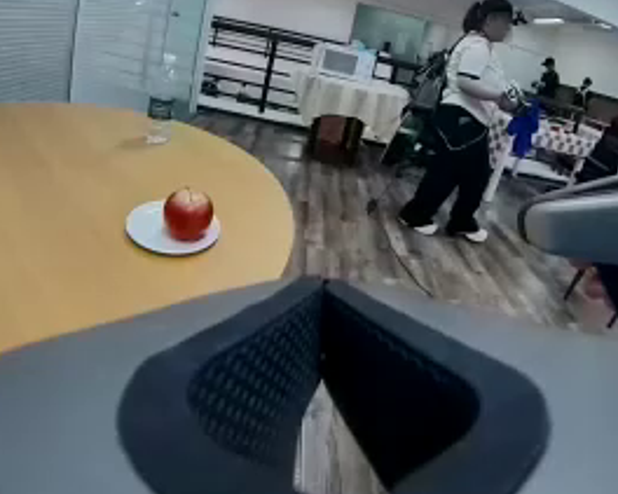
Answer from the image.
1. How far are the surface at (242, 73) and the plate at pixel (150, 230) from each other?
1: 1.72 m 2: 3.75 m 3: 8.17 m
2
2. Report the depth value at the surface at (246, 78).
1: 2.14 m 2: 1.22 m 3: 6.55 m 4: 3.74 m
4
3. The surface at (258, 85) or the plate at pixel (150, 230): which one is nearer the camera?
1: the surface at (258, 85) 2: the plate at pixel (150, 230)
2
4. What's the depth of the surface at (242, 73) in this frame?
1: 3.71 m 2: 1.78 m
1
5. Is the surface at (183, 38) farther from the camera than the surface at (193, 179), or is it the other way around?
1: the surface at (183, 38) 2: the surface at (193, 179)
1
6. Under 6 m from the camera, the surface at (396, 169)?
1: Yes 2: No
1
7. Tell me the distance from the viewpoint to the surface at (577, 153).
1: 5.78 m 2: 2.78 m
2
